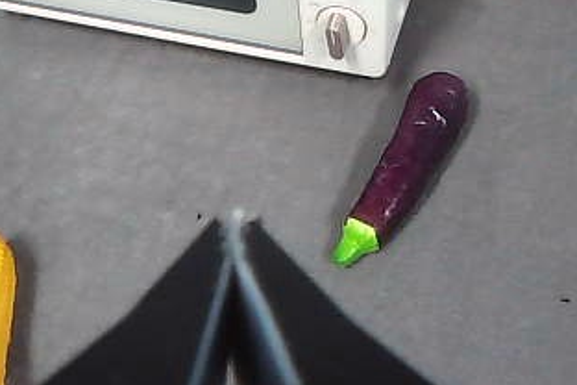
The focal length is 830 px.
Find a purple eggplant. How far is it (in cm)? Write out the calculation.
Position in the image: (433, 117)
Edge pixels: (379, 161), (426, 184)
Span in the image = √((426 − 379)² + (184 − 161)²) = 52 px
Real span ≈ 3.5 cm
Distance = focal length × real span ÷ span in the image = 830 × 3.5 ÷ 52 = 55.9 cm
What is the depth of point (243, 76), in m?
0.678
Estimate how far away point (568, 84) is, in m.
0.639
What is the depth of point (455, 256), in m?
0.555
